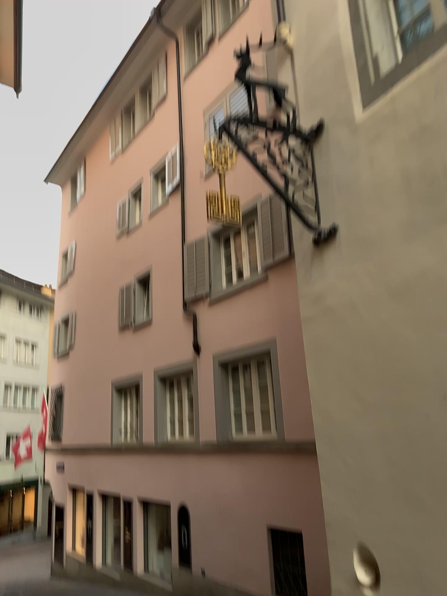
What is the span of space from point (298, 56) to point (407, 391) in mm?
2960

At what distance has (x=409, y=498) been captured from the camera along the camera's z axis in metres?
2.94

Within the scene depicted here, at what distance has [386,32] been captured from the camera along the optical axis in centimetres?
363

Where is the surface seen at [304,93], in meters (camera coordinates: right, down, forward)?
(0.67, -1.69, 4.14)

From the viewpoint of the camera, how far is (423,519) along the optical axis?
9.33 ft

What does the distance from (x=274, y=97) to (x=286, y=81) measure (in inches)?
17.7

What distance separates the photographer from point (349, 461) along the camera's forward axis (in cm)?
344

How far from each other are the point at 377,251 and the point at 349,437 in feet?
4.25

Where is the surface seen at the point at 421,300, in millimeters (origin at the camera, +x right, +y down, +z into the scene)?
(1174, 24, 2967)

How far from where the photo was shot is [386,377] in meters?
3.17

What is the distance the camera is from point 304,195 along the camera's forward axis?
4.06 metres

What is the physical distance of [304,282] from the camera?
403cm

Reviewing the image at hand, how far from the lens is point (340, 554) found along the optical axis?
3457 mm

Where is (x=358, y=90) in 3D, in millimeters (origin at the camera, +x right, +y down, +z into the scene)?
(963, -1476, 3576)

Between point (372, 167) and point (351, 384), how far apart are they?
149cm

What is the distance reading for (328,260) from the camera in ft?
12.4
